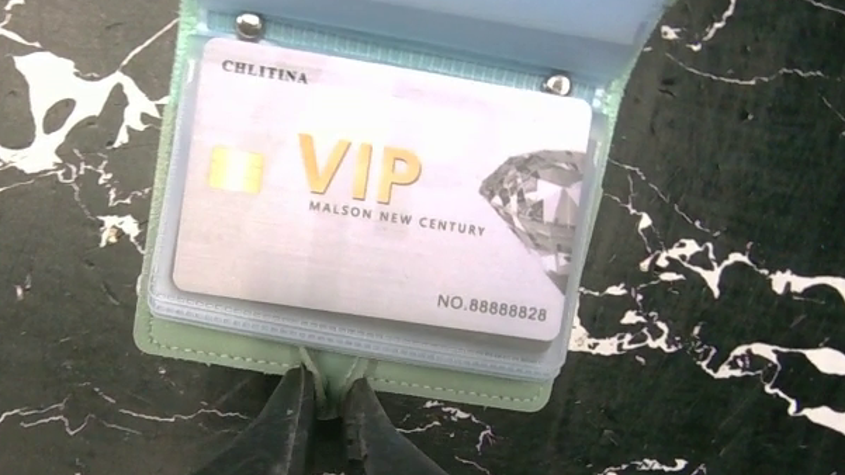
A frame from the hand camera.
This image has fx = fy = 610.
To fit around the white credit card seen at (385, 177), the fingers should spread 5.1 cm.
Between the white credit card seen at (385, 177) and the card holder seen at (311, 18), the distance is 3.6 cm.
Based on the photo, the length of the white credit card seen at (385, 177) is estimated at 8.3 cm.
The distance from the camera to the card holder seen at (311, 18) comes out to 12.4 cm.
